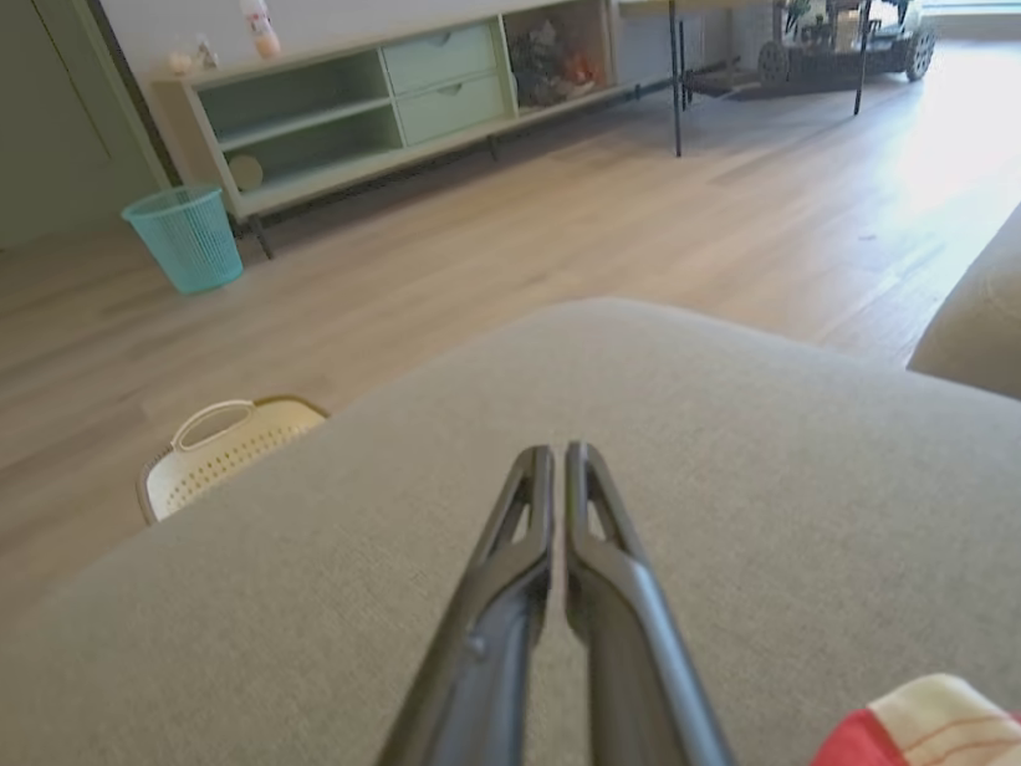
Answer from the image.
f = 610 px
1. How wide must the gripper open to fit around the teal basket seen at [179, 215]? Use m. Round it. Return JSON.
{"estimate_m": 0.22}
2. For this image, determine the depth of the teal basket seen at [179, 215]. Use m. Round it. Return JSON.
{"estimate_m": 1.61}
